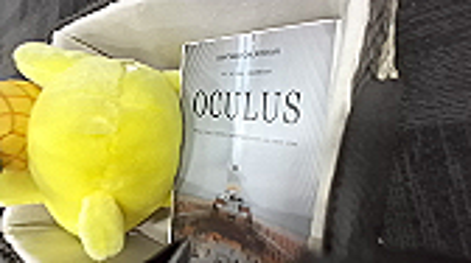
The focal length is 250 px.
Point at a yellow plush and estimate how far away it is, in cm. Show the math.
Pixel: (119, 197)
Edges: (81, 240), (102, 57)
Apparent span = √((102 − 81)² + (240 − 57)²) = 184 px
Physical span ≈ 18.2 cm
Distance from the camera = focal length × physical span ÷ apparent span = 250 × 18.2 ÷ 184 = 24.7 cm
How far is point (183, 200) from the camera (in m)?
0.27
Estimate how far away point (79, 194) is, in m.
0.24
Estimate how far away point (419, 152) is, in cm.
23.3
